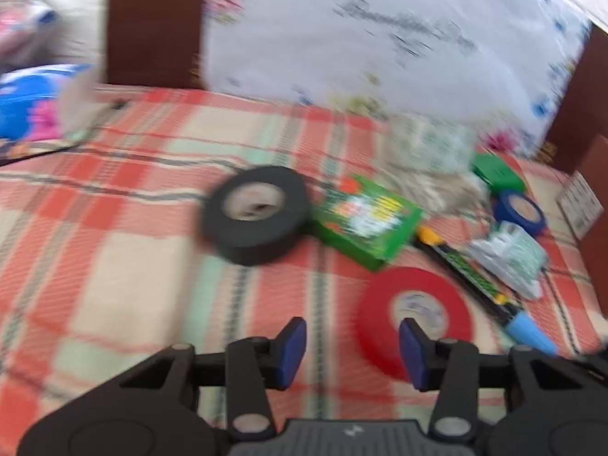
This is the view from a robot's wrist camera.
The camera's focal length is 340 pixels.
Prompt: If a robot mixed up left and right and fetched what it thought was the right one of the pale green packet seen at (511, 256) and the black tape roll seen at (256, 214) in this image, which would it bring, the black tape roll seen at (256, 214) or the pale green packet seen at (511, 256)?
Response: The black tape roll

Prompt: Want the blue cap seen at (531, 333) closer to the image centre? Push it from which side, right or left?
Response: Right

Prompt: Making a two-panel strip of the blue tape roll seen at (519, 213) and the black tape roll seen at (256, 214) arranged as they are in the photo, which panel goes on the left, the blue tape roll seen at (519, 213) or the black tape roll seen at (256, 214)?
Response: The black tape roll

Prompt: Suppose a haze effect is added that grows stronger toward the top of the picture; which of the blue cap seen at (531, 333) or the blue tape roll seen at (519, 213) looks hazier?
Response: The blue tape roll

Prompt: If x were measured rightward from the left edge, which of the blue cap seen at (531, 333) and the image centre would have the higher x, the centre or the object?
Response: The object

